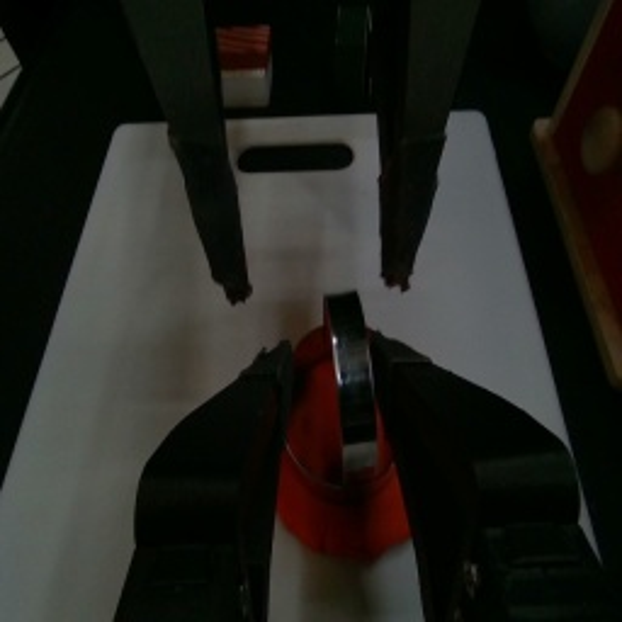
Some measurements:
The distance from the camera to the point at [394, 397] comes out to 0.117 m.
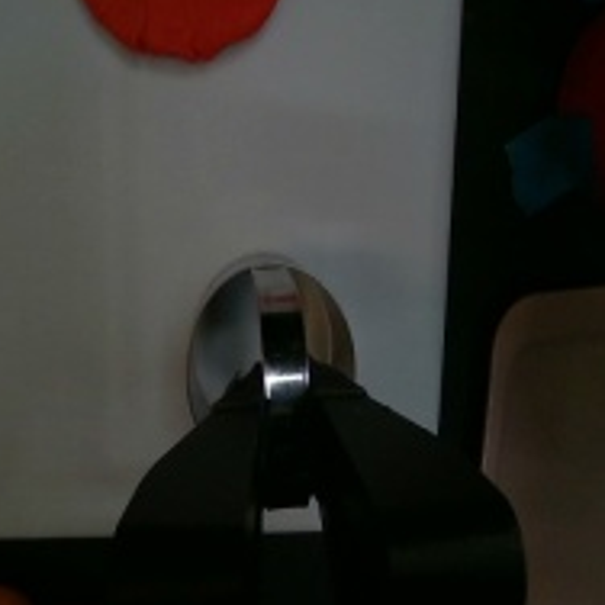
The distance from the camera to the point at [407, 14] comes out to 0.206 m.
